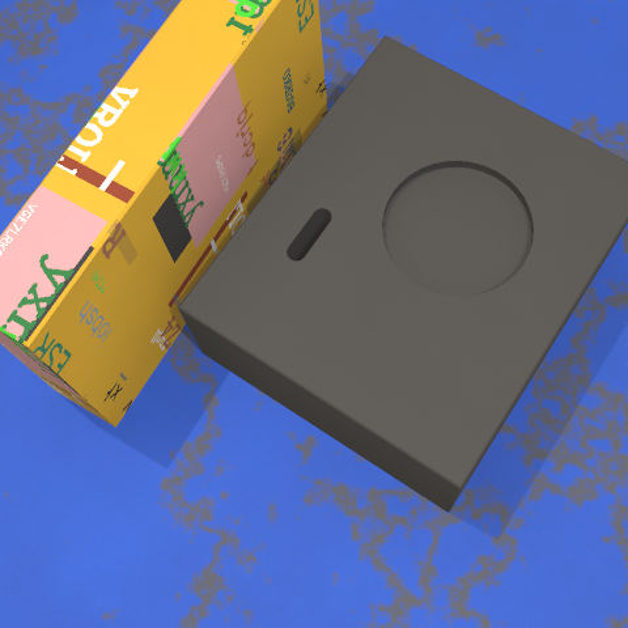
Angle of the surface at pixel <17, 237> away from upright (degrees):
90
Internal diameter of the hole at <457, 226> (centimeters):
4.2
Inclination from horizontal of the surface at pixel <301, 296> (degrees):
0
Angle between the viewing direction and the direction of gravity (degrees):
21
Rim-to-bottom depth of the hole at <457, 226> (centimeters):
0.4
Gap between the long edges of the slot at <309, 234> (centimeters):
0.6
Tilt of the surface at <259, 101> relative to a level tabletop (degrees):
90
